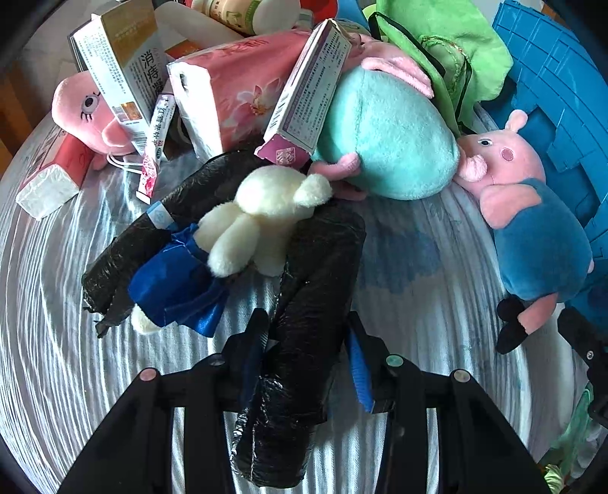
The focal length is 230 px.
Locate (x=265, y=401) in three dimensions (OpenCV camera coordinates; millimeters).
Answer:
(-16, 62, 86)

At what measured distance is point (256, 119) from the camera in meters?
0.139

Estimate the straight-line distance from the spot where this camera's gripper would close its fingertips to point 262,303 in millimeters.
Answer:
37

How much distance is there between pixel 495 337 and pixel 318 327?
19.4 cm

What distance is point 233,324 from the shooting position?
0.148 m

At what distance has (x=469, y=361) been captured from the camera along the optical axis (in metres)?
0.151

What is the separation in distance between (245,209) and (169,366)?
12.3 cm

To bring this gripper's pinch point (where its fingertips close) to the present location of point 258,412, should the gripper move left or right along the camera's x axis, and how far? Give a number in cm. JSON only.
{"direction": "left", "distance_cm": 1.9}

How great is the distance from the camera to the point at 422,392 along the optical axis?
0.058m

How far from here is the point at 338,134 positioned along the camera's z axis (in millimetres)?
140

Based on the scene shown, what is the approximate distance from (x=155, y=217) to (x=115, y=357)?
12.5 cm

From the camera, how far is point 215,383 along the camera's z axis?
64 millimetres

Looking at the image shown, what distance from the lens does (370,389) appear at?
0.219ft

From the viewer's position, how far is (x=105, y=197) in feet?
0.576

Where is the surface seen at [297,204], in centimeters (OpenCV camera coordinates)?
(-0.3, -2.7, 11.7)

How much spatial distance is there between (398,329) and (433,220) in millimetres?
112

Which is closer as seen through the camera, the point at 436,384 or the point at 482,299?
the point at 436,384

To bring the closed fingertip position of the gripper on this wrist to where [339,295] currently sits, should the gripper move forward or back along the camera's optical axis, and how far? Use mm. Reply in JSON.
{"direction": "back", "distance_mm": 21}

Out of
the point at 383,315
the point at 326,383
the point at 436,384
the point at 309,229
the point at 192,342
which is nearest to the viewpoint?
the point at 436,384

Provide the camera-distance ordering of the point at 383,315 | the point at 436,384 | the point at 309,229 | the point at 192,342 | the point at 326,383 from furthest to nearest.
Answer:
the point at 383,315 → the point at 192,342 → the point at 309,229 → the point at 326,383 → the point at 436,384

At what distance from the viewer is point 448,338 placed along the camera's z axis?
0.522 ft

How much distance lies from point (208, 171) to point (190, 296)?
73 millimetres

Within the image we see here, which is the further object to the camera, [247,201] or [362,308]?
[362,308]

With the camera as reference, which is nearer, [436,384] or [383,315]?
[436,384]

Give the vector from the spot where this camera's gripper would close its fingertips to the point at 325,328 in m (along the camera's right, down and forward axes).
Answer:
(0.010, -0.003, -0.029)

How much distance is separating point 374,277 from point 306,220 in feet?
0.263

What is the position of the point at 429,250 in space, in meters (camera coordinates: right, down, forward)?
(0.113, -0.006, 0.186)
